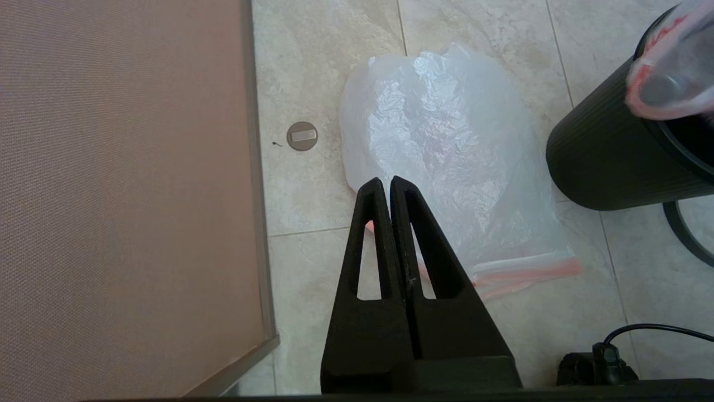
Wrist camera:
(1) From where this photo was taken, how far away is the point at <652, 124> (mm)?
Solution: roughly 397 mm
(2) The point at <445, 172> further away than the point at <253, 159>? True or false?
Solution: false
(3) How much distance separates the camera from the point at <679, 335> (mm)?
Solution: roughly 623 mm
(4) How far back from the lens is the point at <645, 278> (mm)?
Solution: roughly 639 mm
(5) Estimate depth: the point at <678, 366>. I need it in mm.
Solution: roughly 615 mm
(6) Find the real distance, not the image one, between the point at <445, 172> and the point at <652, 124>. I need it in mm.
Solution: roughly 244 mm
